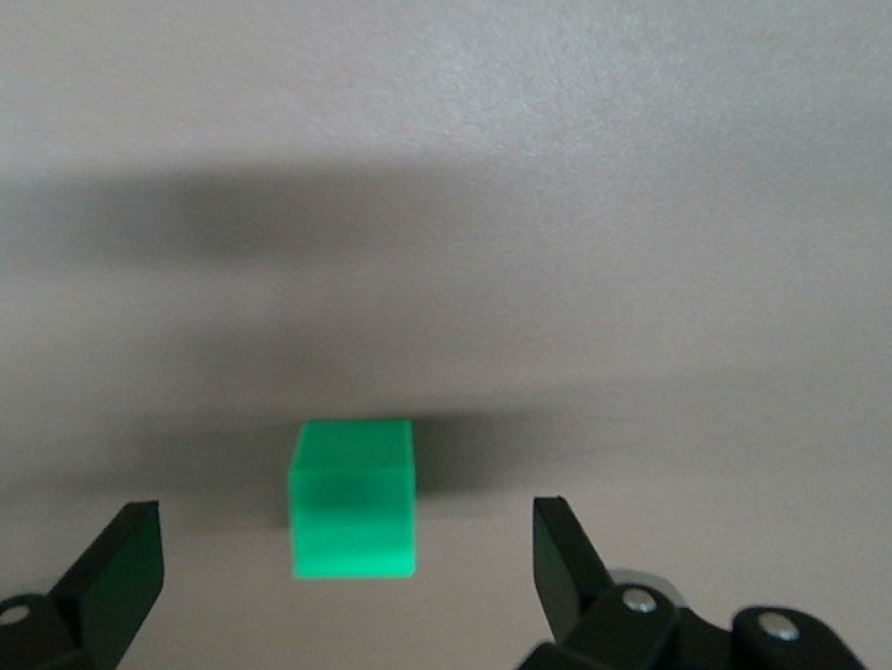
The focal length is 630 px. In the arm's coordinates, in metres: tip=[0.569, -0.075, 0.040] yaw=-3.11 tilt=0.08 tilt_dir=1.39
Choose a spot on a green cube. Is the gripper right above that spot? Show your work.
Green cube: pixel (352, 499)
Where the gripper would land: (350, 491)
Gap right in the picture ≈ 0.000 m
Gap up in the picture ≈ -0.002 m
Picture right, in the arm's axes = (cos(yaw), sin(yaw)) = (cos(-3.11), sin(-3.11)) = (-1.000, -0.032)
Picture up, in the arm's axes = (-sin(yaw), cos(yaw)) = (0.032, -1.000)
Move = gap right · picture right + gap up · picture up = 0.000 · (-1.000, -0.032) + (-0.002) · (0.032, -1.000) = (0.000, 0.002) m
New position = tip + move = (0.569, -0.075) + (0.000, 0.002) = (0.569, -0.073) m
Distance to move = √(0.000² + 0.002²) = 0.002 m
Lined up (within 0.02 m)? 0.002 < 0.02, so yes
